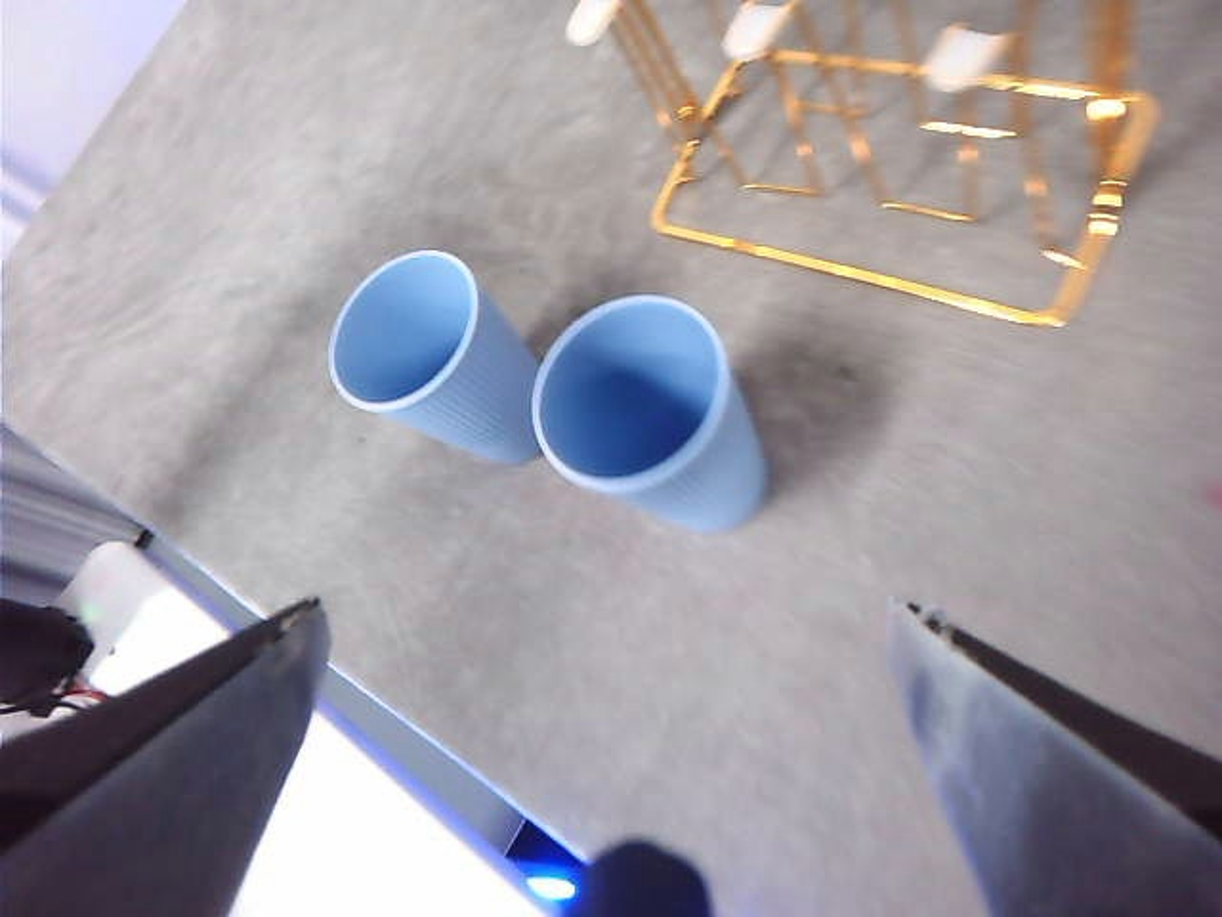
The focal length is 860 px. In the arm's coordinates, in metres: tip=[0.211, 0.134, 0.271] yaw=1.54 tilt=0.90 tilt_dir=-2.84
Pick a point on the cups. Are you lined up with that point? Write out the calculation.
Cups: at (424, 352)
Where the gripper would land if it went straight down: (859, 791)
Error right in the image ≈ -0.196 m
Error up in the image ≈ 0.217 m
Image right, in the arm's axes = (cos(yaw), sin(yaw)) = (cos(1.54), sin(1.54)) = (0.031, 1.000)
Image up, in the arm's axes = (-sin(yaw), cos(yaw)) = (-1.000, 0.031)
Move = error right * image right + error up * image up = -0.196 * (0.031, 1.000) + 0.217 * (-1.000, 0.031) = (-0.223, -0.189) m
New position = tip + move = (0.211, 0.134) + (-0.223, -0.189) = (-0.012, -0.055) m
Distance to move = sqrt((-0.223)^2 + (-0.189)^2) = 0.292 m
Lined up (within 0.02 m)? 0.292 >= 0.02, so no
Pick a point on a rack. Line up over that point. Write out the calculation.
Rack: at (898, 155)
Where the gripper would land if it went straight down: (859, 791)
Error right in the image ≈ 0.056 m
Error up in the image ≈ 0.306 m
Image right, in the arm's axes = (cos(yaw), sin(yaw)) = (cos(1.54), sin(1.54)) = (0.031, 1.000)
Image up, in the arm's axes = (-sin(yaw), cos(yaw)) = (-1.000, 0.031)
Move = error right * image right + error up * image up = 0.056 * (0.031, 1.000) + 0.306 * (-1.000, 0.031) = (-0.304, 0.065) m
New position = tip + move = (0.211, 0.134) + (-0.304, 0.065) = (-0.093, 0.199) m
Distance to move = sqrt((-0.304)^2 + 0.065^2) = 0.311 m
Lined up already (within 0.02 m)? 0.311 >= 0.02, so no
